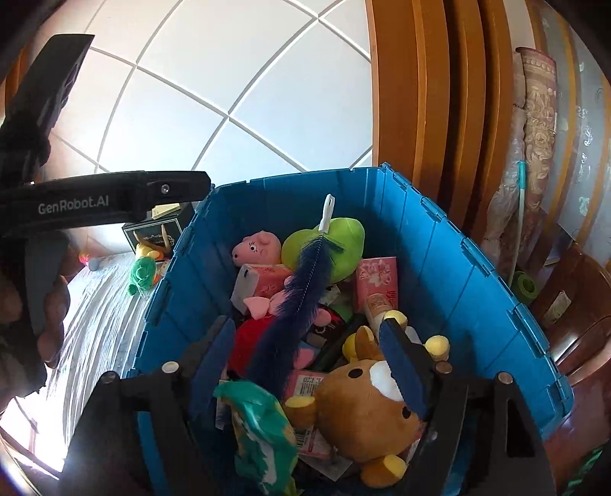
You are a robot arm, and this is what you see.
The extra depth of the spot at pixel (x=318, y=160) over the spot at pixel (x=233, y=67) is 9 inches.
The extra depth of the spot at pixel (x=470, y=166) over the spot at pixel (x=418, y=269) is 7 inches.
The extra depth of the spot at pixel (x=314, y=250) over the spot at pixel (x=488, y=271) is 6 inches.
